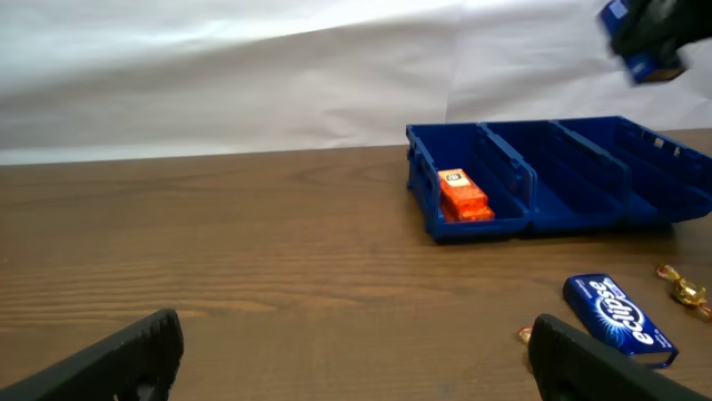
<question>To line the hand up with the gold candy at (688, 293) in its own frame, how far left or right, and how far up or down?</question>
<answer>right: 28.1cm and down: 13.4cm</answer>
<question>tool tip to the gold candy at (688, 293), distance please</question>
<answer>36.4cm</answer>
